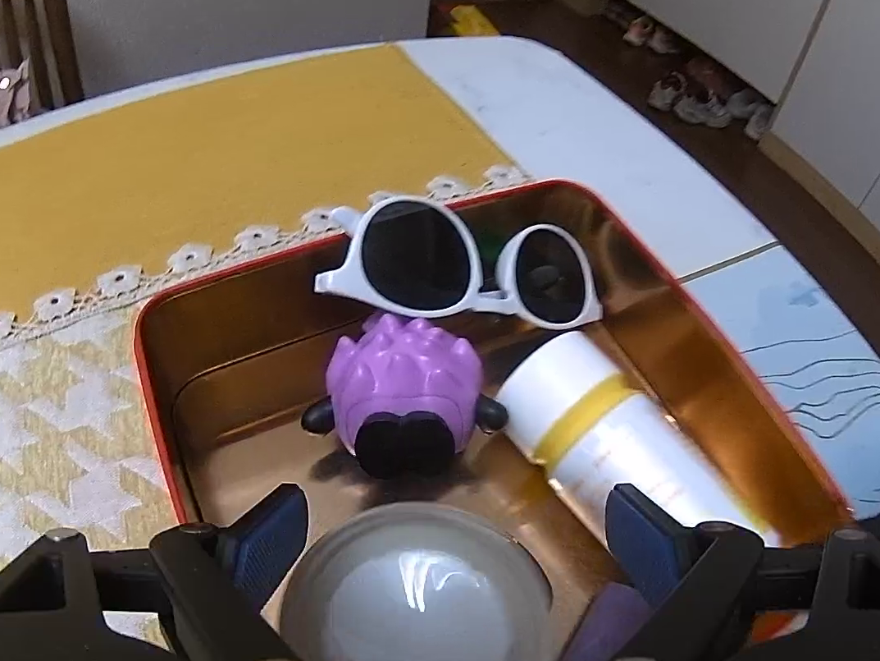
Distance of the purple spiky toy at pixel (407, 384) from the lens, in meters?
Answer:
0.190m
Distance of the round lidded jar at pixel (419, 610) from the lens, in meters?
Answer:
0.130m
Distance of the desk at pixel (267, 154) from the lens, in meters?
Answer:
0.327m
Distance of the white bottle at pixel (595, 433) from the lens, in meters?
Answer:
0.190m
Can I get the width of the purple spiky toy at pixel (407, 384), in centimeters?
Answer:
5.0cm
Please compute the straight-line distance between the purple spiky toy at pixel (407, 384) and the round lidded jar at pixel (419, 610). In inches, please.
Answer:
3.0in
